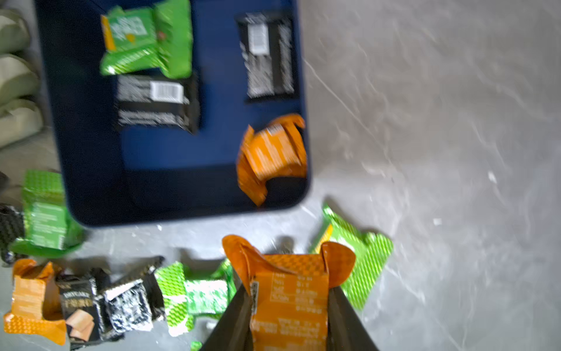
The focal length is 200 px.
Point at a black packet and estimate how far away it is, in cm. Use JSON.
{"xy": [155, 100], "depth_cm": 18.4}
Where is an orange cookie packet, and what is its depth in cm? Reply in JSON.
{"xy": [271, 156], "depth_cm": 17.6}
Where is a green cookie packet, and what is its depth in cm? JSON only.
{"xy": [371, 246], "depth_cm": 19.5}
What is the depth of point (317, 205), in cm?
20.3
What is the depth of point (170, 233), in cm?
20.8
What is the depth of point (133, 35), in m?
0.174
